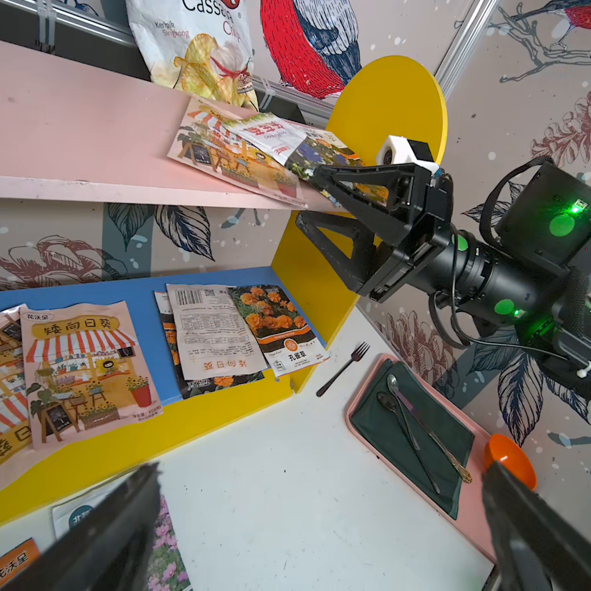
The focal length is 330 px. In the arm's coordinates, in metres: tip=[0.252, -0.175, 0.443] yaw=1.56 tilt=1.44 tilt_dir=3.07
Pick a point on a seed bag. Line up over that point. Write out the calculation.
Seed bag: pixel (208, 148)
Spot straight below the gripper: below the picture
Error right in the picture ≈ -0.097 m
Error up in the picture ≈ 0.243 m
Picture right, in the arm's axes = (cos(yaw), sin(yaw)) = (cos(1.56), sin(1.56)) = (0.011, 1.000)
Picture up, in the arm's axes = (-sin(yaw), cos(yaw)) = (-1.000, 0.011)
Move = error right × picture right + error up × picture up = -0.097 × (0.011, 1.000) + 0.243 × (-1.000, 0.011) = (-0.244, -0.094) m
Goal = tip + move = (0.252, -0.175) + (-0.244, -0.094) = (0.008, -0.269) m
Length of the move = √((-0.244)² + (-0.094)²) = 0.261 m
Lined up before moving (within 0.02 m)? 0.261 ≥ 0.02, so no
